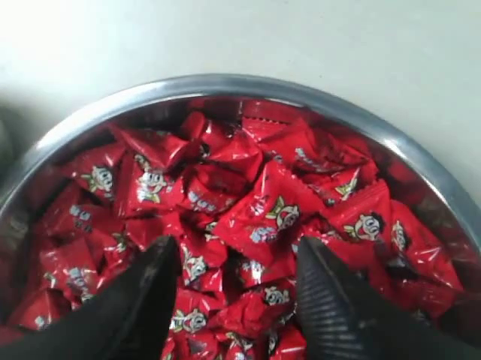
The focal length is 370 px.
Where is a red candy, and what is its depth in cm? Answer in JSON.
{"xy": [92, 169], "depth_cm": 16.1}
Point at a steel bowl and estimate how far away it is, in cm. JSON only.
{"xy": [425, 185], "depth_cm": 13.2}
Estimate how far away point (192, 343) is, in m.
0.176
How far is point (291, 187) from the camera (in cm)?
14.8
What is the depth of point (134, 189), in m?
0.164
